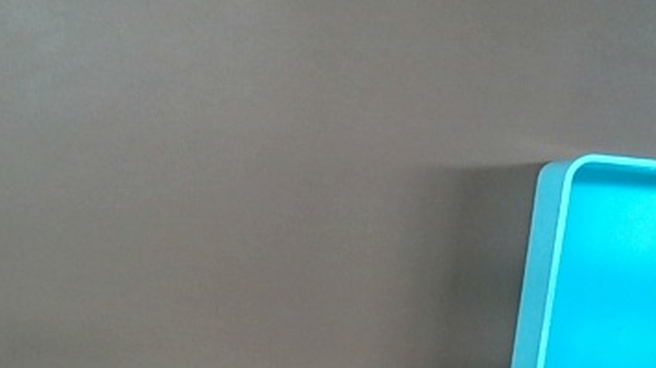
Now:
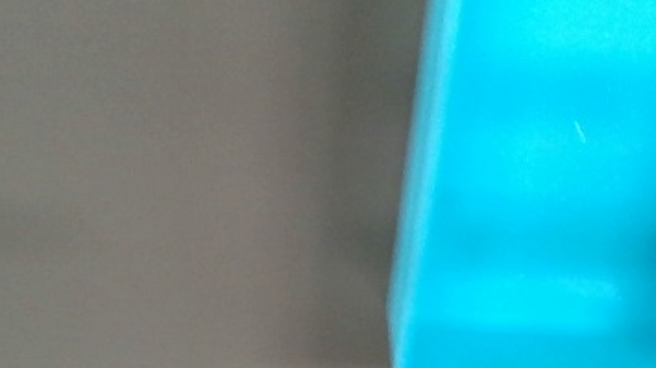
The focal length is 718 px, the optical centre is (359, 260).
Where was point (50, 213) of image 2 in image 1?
out of view
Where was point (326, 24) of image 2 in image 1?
[435, 284]
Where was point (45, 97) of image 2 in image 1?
[190, 339]
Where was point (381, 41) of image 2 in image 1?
[483, 299]
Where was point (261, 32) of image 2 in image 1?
[379, 290]
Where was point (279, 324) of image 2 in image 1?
out of view
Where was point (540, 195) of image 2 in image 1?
out of view
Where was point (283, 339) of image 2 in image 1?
out of view
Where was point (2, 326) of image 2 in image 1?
out of view
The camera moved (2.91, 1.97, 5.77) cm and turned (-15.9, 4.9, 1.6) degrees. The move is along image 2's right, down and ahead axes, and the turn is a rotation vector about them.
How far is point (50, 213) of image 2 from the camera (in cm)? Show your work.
Match in image 1: out of view, so can't triangulate
Depth by eye ≈ 47.1 cm
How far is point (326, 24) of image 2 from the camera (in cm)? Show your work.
Match in image 1: (435, 284)
Lens distortion: small
With the camera's turn undone = (435, 284) rotated by (15.9, -4.9, -1.6) degrees = (372, 80)
Shift in y = 80 - 24 = 56 px
Pixels from centre = 80 - 260 = -180 px
Depth = (focal length * move down - pixels from centre * move ahead) / shift = (718 * 1.97 - (-180) * 5.77) / 56 = (1414.46 - (-1038.6)) / 56 = 2453.06 / 56 = 43.8 cm
